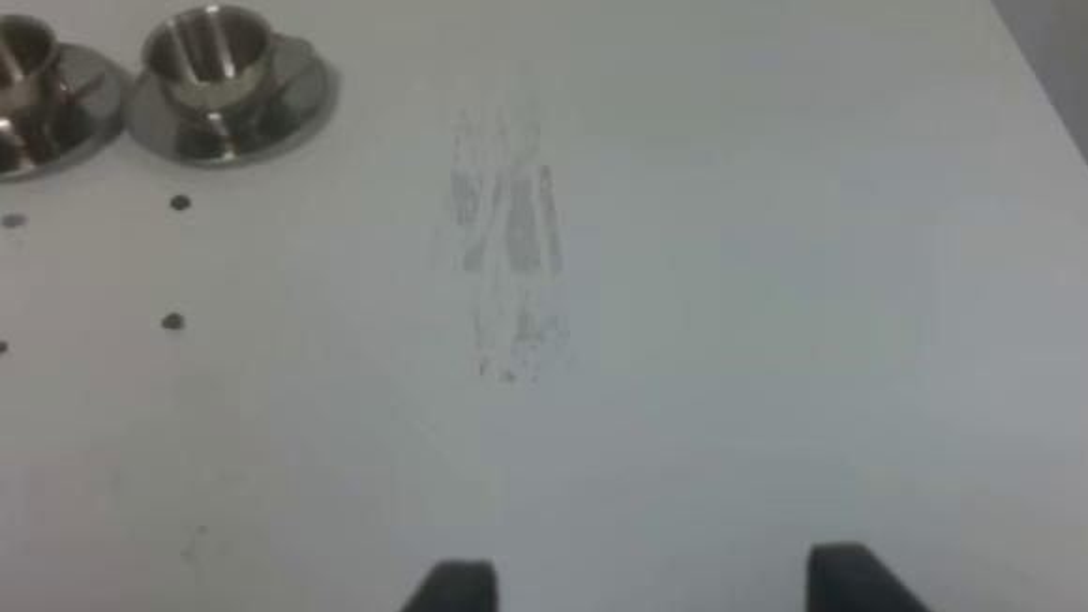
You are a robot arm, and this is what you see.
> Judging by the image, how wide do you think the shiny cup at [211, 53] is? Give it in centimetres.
approximately 5.8 cm
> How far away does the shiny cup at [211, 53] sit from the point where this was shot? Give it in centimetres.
approximately 53.3 cm
